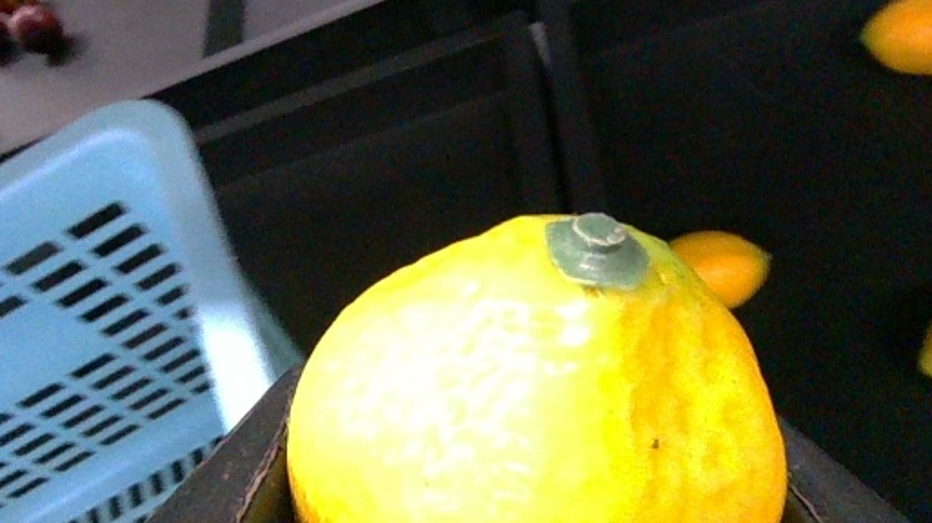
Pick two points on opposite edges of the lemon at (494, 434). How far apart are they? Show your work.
True span ≈ 5.1 cm
Opposite edges: (289, 434), (782, 434)
Apparent span = 782 − 289 = 493 px
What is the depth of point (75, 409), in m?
0.377
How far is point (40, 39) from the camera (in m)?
1.180
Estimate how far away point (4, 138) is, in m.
1.087
